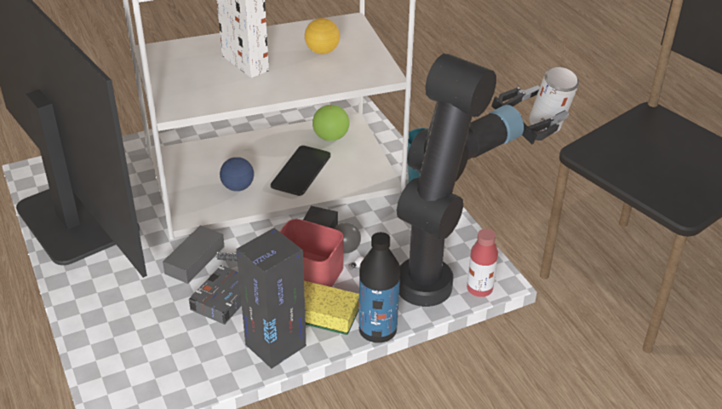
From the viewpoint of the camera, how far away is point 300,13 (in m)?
4.125

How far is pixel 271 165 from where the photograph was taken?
1.924 metres

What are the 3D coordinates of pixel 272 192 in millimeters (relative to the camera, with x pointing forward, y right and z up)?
(1859, -172, 24)

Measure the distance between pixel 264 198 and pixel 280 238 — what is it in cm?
39.9

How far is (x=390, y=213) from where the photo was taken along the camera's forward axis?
1.837 meters

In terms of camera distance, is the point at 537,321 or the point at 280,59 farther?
the point at 537,321

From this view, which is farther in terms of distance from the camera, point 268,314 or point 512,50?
point 512,50

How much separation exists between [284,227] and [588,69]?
7.937ft

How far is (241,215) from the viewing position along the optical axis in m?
1.805

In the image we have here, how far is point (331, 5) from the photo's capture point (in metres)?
4.182

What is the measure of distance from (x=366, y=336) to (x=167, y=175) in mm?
577

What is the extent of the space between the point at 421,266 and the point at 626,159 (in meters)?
1.157

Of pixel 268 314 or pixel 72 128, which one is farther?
pixel 72 128

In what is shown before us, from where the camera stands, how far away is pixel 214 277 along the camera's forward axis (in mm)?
1654

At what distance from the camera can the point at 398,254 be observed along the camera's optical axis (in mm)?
1747

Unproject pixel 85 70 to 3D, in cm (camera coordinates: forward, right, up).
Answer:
(138.6, -40.0, 19.5)

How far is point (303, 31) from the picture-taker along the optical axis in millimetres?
1861

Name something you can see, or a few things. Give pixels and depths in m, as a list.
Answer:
- phone [300,170]: 1.899 m
- ball [322,36]: 1.747 m
